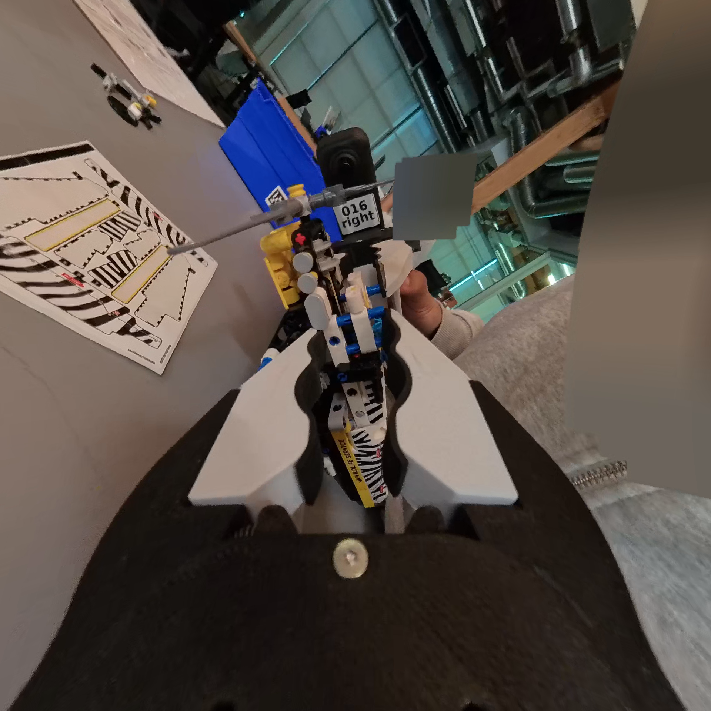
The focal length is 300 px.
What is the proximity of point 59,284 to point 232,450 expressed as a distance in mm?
131

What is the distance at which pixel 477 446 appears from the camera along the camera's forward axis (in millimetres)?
75

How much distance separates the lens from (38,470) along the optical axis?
0.313ft

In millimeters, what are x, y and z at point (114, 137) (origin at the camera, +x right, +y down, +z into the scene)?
(-185, -167, 228)

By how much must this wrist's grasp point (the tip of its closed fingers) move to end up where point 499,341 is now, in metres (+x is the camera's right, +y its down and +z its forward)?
(0.132, 0.001, 0.120)

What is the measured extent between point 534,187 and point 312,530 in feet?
15.128

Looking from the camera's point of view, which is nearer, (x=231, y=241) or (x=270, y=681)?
(x=270, y=681)

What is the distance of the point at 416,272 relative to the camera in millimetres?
244

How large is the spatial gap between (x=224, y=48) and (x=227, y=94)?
48.1 cm

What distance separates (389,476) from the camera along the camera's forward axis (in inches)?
7.56

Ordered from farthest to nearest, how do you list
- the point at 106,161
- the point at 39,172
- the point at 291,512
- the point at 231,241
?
the point at 231,241
the point at 106,161
the point at 39,172
the point at 291,512

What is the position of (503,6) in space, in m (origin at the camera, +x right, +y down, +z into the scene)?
(1.527, -3.615, 3.086)

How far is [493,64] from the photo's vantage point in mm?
3389

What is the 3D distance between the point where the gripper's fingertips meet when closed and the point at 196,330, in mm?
110

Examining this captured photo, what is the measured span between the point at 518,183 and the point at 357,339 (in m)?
4.512

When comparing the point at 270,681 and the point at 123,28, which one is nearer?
the point at 270,681

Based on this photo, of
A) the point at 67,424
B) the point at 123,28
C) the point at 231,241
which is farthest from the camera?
the point at 123,28

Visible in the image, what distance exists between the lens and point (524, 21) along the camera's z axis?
2984 mm

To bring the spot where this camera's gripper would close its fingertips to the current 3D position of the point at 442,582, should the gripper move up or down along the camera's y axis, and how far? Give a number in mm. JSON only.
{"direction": "down", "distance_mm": 51}

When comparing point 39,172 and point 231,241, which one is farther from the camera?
point 231,241

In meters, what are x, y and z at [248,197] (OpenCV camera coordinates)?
(-0.154, -0.227, 0.429)

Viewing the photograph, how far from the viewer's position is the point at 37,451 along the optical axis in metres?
0.098

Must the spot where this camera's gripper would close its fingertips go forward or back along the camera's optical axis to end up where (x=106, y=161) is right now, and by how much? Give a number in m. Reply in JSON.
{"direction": "forward", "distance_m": 0.052}

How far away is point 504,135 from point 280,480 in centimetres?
496.6

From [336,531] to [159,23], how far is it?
8.112ft

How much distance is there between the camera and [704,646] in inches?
4.41

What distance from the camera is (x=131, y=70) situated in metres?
0.320
